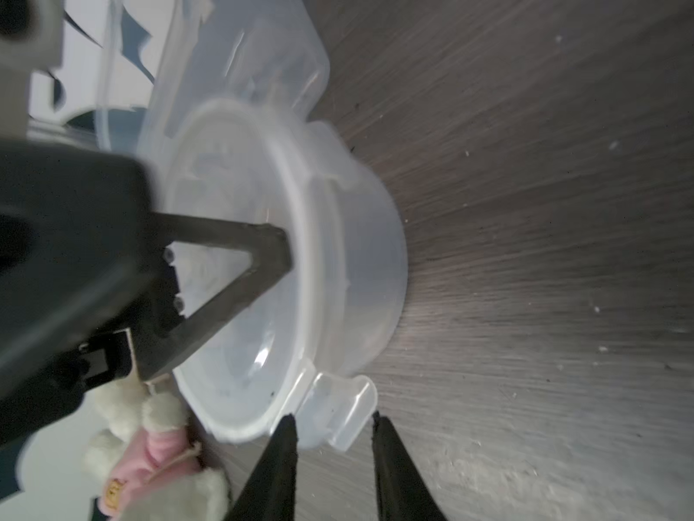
Q: What distance is there between the surface at [607, 103] and the surface at [528, 277], in cm?
A: 6.2
Q: Distance of the surface at [121, 465] from the lens, in cm?
A: 36.7
Q: How far away does the surface at [528, 277] sit from the point where this was shot, in cm?
A: 12.0
Q: Tell me the distance from the viewpoint to the surface at [517, 428]. Report lengths in cm.
A: 12.7
